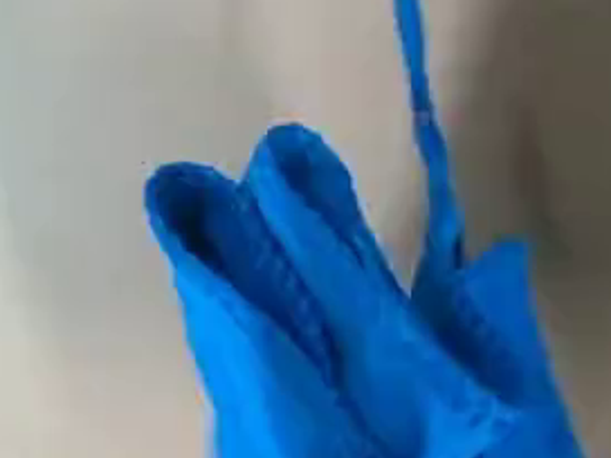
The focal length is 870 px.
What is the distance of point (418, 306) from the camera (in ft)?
0.50

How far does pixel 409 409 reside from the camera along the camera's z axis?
0.14m

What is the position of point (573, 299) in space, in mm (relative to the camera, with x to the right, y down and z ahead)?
(99, 26, 311)

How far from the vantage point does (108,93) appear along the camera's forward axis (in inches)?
11.26

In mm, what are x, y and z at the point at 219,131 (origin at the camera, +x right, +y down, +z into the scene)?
(-28, -32, 290)

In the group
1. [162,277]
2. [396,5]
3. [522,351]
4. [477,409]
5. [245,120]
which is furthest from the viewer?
[162,277]

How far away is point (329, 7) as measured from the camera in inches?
10.73

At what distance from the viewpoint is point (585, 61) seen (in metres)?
0.28

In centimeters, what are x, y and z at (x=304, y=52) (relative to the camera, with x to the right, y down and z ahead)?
(0.0, -5.6, 27.8)

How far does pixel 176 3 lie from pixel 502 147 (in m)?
0.12

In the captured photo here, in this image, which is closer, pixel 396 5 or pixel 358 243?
pixel 358 243

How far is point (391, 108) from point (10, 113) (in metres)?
0.12

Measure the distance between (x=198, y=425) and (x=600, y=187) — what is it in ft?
0.57

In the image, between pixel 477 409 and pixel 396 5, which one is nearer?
pixel 477 409

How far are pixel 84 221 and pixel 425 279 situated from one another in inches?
6.97

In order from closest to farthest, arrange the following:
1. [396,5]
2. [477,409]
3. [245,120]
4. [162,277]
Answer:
[477,409] → [396,5] → [245,120] → [162,277]

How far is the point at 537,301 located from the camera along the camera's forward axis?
12.26 inches

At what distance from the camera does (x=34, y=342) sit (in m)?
0.32

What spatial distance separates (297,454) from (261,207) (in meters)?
0.04

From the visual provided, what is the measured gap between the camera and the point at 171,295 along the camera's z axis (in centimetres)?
31.5

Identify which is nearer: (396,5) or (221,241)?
(221,241)

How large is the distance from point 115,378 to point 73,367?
1.6 centimetres

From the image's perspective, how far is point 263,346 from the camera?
0.14 metres
